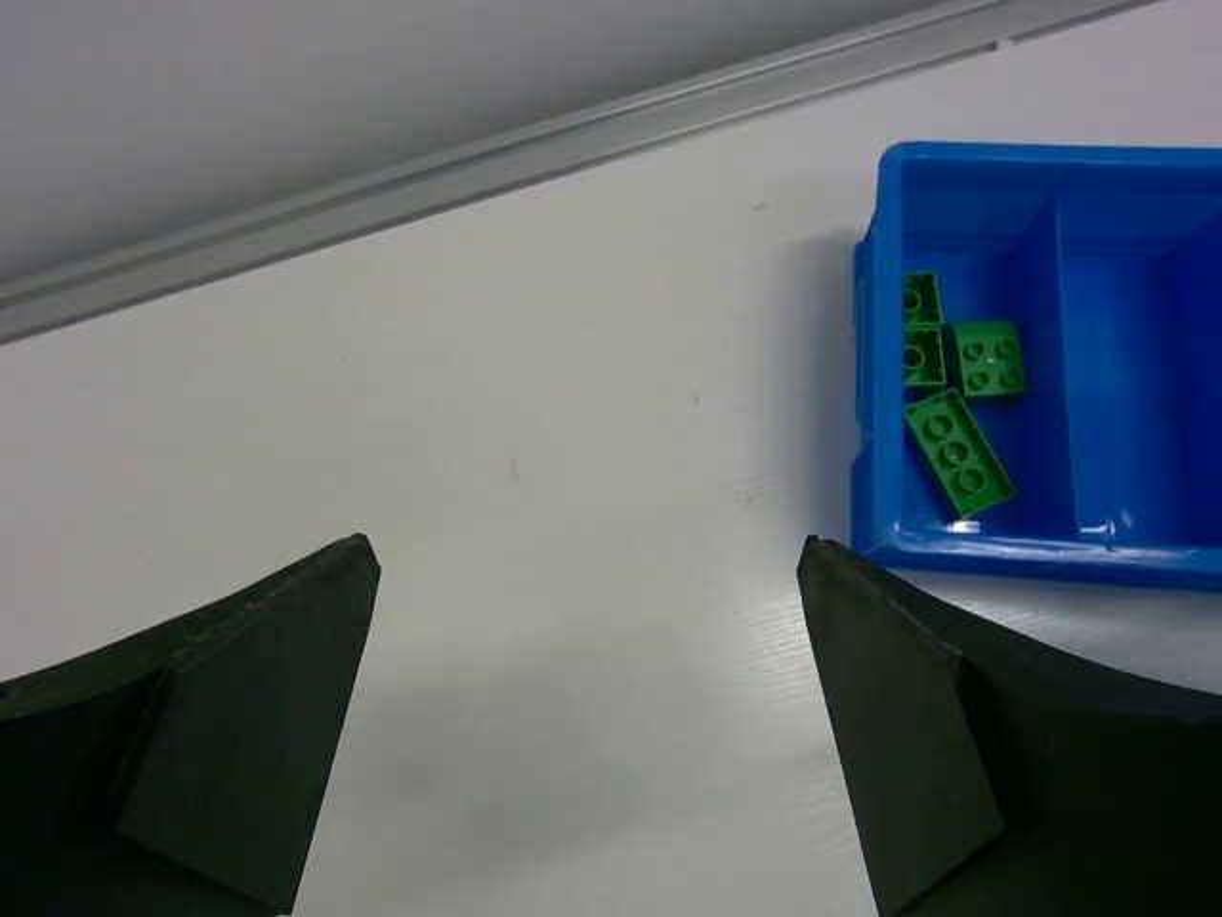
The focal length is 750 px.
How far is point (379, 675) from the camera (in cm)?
39.6
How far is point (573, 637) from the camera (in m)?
0.392
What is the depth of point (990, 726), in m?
0.075
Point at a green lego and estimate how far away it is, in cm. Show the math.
Pixel: (969, 472)
Edges: (927, 400), (989, 507)
Apparent size = √((989 - 927)² + (507 - 400)²) = 124 px
Real size ≈ 6.3 cm
Distance from the camera = focal length · real size / apparent size = 750 · 6.3 / 124 = 38.1 cm
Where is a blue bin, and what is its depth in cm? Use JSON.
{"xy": [1083, 243], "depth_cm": 40.6}
